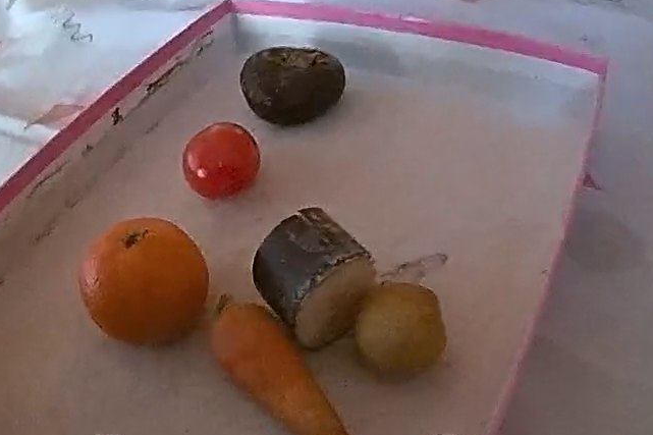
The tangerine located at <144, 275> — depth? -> 17.5 cm
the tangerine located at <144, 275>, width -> 3.9 cm
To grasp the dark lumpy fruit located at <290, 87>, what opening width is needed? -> 4.3 cm
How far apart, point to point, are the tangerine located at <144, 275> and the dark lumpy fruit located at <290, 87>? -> 11.3 cm
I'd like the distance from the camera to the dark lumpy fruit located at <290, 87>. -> 24.5 cm
